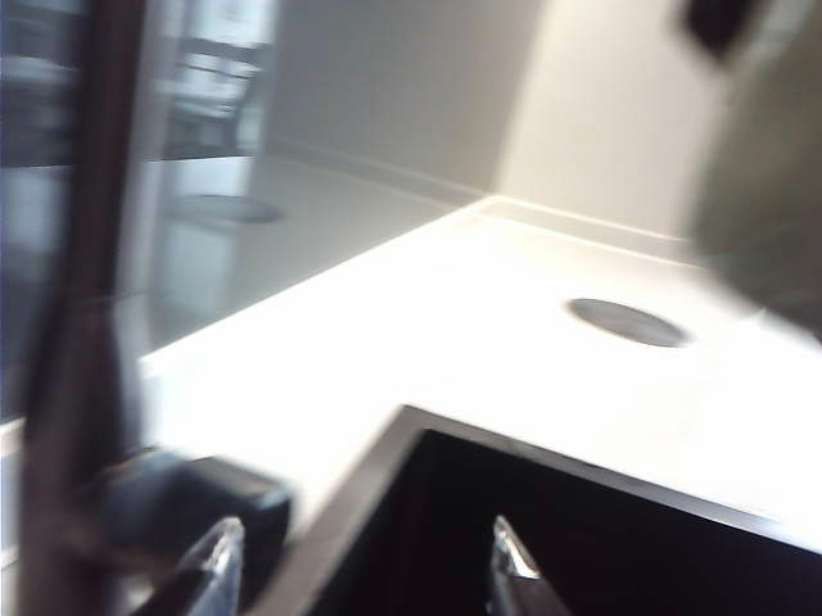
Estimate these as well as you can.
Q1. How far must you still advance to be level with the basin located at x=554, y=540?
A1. 21.2 cm ahead.

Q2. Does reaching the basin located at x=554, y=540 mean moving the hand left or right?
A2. The answer is right.

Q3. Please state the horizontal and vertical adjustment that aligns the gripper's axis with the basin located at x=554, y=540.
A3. It's 9.8 cm to the right and 25.6 cm down in the gripper's frame.

